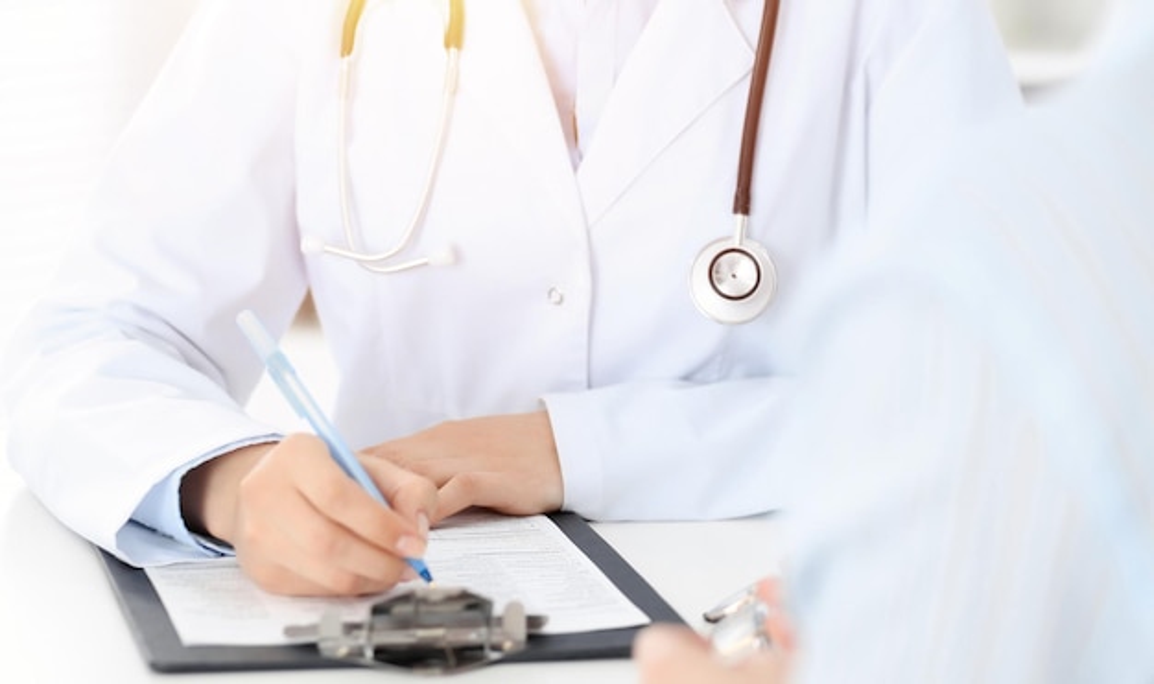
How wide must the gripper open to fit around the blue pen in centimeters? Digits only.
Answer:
0.9
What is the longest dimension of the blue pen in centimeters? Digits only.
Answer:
14.8
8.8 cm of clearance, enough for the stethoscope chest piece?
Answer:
Yes
